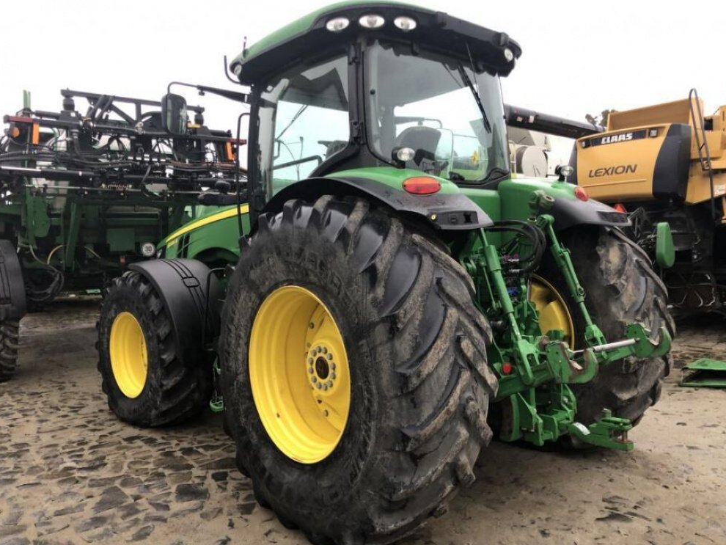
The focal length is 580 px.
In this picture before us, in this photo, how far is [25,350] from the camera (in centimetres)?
655

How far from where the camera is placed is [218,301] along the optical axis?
12.3 feet

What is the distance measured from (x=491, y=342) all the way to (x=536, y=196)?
3.23 feet

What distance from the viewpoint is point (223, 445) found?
3.54 m

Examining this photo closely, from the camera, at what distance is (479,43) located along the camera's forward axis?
2987mm

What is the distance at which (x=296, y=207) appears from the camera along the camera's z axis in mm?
2499

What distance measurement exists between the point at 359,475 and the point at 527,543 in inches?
30.5

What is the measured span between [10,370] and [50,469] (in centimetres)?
245

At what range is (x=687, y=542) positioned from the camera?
2322mm

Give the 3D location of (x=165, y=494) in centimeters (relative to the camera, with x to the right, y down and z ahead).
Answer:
(-96, 107, 284)

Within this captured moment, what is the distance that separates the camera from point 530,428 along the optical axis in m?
2.45

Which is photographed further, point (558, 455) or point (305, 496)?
point (558, 455)

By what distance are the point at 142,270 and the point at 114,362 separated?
0.78 m

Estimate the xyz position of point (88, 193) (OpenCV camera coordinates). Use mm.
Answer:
(-2598, -750, 5537)

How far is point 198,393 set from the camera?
3.77 metres

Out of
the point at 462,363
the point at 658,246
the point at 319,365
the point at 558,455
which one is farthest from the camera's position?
the point at 658,246

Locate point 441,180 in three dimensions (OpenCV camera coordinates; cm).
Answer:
(33, -39, 245)

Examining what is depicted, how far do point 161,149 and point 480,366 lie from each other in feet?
16.0

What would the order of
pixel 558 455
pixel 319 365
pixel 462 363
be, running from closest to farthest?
pixel 462 363 < pixel 319 365 < pixel 558 455

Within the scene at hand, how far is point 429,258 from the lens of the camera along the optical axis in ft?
7.08

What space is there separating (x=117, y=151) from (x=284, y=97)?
3111mm

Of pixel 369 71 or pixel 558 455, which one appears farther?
pixel 558 455

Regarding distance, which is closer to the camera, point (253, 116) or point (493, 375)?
point (493, 375)
